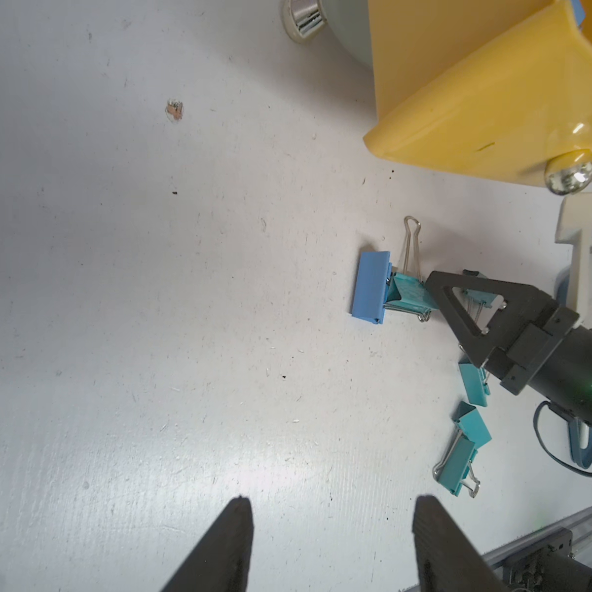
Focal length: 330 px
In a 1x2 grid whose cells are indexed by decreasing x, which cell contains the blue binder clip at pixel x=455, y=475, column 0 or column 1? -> column 0
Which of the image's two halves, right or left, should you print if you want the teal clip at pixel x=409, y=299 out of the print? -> left
